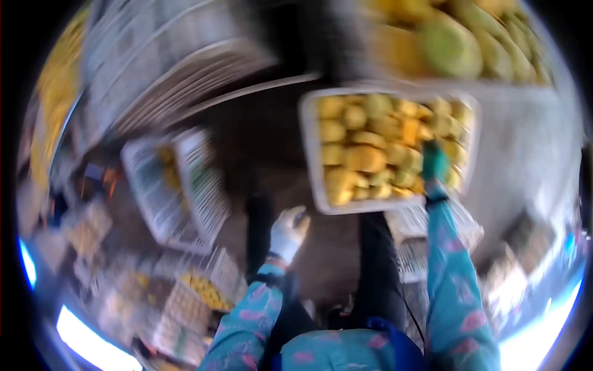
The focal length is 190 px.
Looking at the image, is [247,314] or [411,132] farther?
[411,132]

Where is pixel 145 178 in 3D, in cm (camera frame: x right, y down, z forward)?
(-74.2, -5.4, 64.4)

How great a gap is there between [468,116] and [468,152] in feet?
0.40

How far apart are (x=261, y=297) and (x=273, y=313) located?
45mm

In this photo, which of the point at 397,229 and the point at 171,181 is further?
the point at 171,181

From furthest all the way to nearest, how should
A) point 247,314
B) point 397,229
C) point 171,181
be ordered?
point 171,181
point 397,229
point 247,314

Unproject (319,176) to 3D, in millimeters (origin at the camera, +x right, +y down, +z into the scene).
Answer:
(38, -39, 513)

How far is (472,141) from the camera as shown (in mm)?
409

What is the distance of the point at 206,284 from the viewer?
954 millimetres

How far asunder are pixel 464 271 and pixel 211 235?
2.914 feet

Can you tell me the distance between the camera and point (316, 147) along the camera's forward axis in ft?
1.54

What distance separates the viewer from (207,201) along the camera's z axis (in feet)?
2.37

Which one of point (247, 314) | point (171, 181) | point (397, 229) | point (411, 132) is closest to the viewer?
point (247, 314)

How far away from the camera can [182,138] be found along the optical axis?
1.745 ft

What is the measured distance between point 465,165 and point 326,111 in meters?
0.49

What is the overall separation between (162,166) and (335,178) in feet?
2.62

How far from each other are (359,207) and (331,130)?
0.861ft

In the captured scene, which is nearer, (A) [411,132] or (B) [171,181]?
(A) [411,132]

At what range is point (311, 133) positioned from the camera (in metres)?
0.45

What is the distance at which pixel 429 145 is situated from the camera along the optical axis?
36.3cm

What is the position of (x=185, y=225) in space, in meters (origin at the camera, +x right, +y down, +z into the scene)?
(-0.635, 0.186, 0.845)

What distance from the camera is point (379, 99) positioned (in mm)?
396

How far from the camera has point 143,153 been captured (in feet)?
1.98
